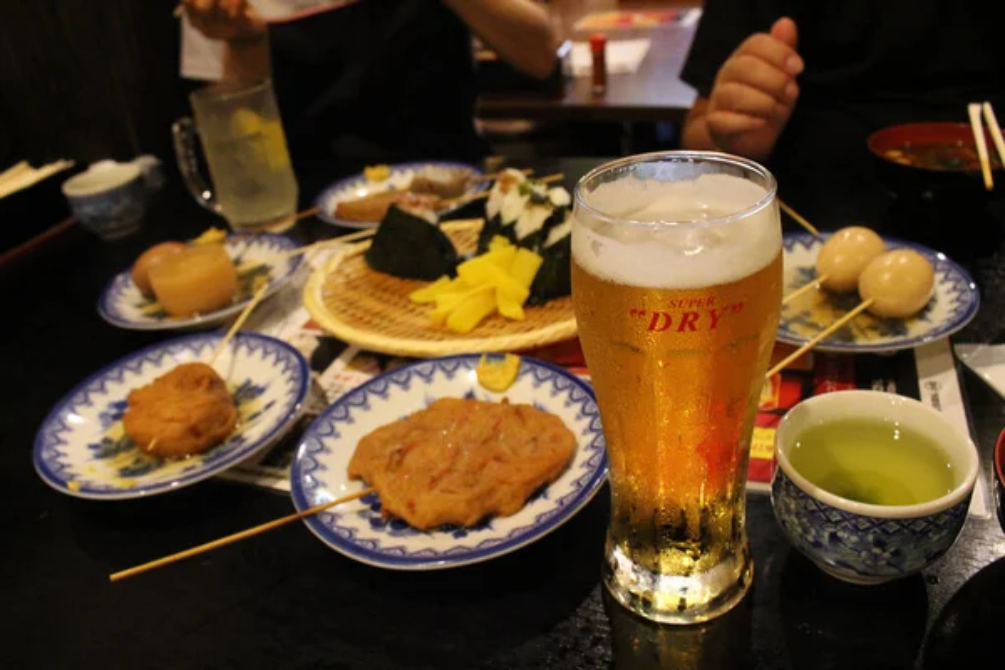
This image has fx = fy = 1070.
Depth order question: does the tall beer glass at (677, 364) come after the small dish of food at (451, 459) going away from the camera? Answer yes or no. no
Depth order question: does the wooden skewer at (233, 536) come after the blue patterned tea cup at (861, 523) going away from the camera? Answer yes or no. yes
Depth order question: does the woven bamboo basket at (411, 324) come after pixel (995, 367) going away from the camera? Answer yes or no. yes
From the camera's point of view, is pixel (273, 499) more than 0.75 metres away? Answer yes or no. no
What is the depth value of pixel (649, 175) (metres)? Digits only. 0.382
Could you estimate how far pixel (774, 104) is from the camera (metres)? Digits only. 0.725
